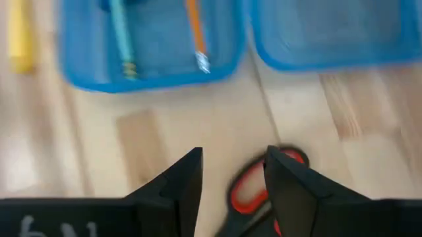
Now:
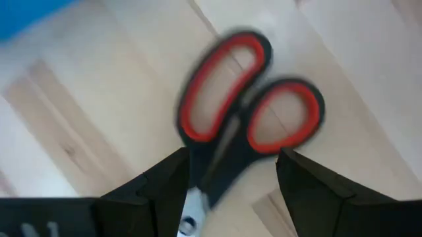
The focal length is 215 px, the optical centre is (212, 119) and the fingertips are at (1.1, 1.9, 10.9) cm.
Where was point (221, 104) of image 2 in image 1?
[262, 190]
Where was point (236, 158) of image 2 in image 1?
[261, 235]
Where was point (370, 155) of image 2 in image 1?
out of view
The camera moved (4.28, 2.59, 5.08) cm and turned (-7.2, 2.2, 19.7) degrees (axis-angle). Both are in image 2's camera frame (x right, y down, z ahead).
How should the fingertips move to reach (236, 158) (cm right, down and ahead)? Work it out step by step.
In image 1: (261, 235)
Lens distortion: small
With the camera's turn undone = (261, 235) rotated by (7.2, -2.2, -19.7) degrees = (280, 182)
Shift in x = 280 - 236 = 44 px
Pixels from centre = 280 - 212 = 68 px
Depth = (focal length · move right - pixels from centre · move ahead) / shift = (215 · 4.28 - 68 · 5.08) / 44 = (920.2 - 345.44) / 44 = 574.76 / 44 = 13.1 cm
Right of the camera = (x - centre x) · depth / focal length = (236 - 212) · 13.1 / 215 = 1.5 cm
Down from the camera = (y - centre y) · depth / focal length = (158 - 119) · 13.1 / 215 = 2.4 cm
Offset = (right, down, depth) - fingertips = (1.5, 2.4, 13.1) - (1.1, 1.9, 10.9) = (0.4, 0.5, 2.2) cm
Between the fingers? no
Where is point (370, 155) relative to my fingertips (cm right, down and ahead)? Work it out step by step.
In image 1: out of view, so can't triangulate
Depth by eye ≈ 11.8 cm
Right of the camera = (x - centre x) · depth / focal length = (370 - 212) · 11.8 / 215 = 8.7 cm
Down from the camera = (y - centre y) · depth / focal length = (155 - 119) · 11.8 / 215 = 2.0 cm
Offset = (right, down, depth) - fingertips = (8.7, 2.0, 11.8) - (1.1, 1.9, 10.9) = (7.6, 0.1, 0.9) cm
Between the fingers? no
